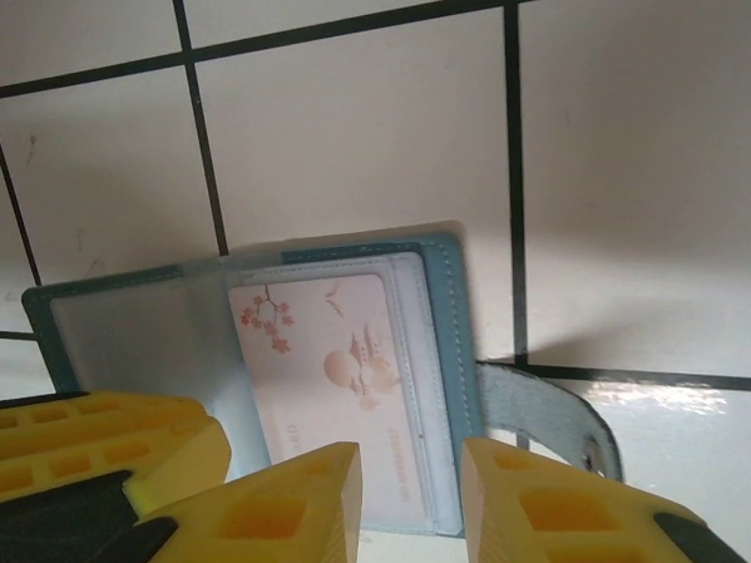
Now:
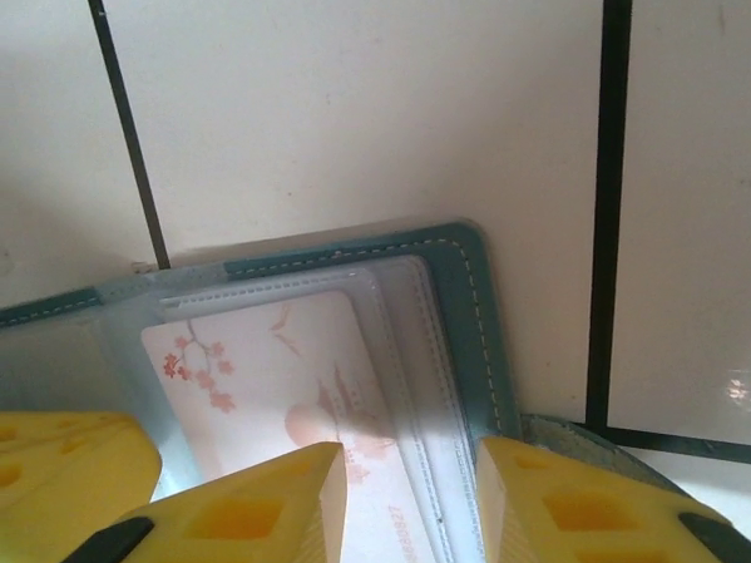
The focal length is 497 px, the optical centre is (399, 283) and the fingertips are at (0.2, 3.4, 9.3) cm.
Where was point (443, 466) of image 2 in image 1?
[424, 401]
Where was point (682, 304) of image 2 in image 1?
[565, 280]
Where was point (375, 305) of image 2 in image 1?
[385, 285]
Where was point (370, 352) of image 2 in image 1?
[389, 317]
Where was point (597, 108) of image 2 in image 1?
[507, 159]
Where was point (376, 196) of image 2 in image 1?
[375, 213]
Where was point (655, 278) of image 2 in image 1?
[548, 264]
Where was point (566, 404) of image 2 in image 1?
[501, 350]
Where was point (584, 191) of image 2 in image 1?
[505, 209]
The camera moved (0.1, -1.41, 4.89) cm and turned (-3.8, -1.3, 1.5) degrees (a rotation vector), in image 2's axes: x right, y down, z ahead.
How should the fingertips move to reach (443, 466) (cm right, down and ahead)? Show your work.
Match in image 1: (424, 401)
Lens distortion: small
Without the rotation = (424, 401) rotated by (3.8, 1.3, -1.5) degrees = (438, 366)
Parallax in y = 366 - 466 = -100 px
Pixels from centre = 366 - 283 = 83 px
Depth = (focal length * move down - pixels from centre * move ahead) / parallax = (497 * (-1.41) - 83 * 4.89) / (-100) = (-700.77 - 405.87) / (-100) = -1106.64 / (-100) = 11.1 cm
Right of the camera = (x - centre x) * depth / focal length = (443 - 399) * 11.1 / 497 = 1.0 cm
Down from the camera = (y - centre y) * depth / focal length = (466 - 283) * 11.1 / 497 = 4.1 cm
Offset = (right, down, depth) - fingertips = (1.0, 4.1, 11.1) - (0.2, 3.4, 9.3) = (0.8, 0.7, 1.8) cm
If I closed now, would that point be between the fingertips? maybe
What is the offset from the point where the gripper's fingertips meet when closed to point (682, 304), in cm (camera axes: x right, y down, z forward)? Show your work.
Match in image 1: (565, 280)
Lens distortion: small
Without the rotation = (565, 280) rotated by (3.8, 1.3, -1.5) degrees = (578, 242)
Parallax in x = 578 - 682 = -104 px
Pixels from centre = 578 - 399 = 179 px
Depth = (focal length * move right - pixels from centre * move ahead) / parallax = (497 * 0.1 - 179 * 4.89) / (-104) = (49.7 - 875.31) / (-104) = -825.61 / (-104) = 7.9 cm
Right of the camera = (x - centre x) * depth / focal length = (682 - 399) * 7.9 / 497 = 4.5 cm
Down from the camera = (y - centre y) * depth / focal length = (304 - 283) * 7.9 / 497 = 0.3 cm
Offset = (right, down, depth) - fingertips = (4.5, 0.3, 7.9) - (0.2, 3.4, 9.3) = (4.3, -3.1, -1.4) cm
If I closed now, would that point be between the fingertips? no
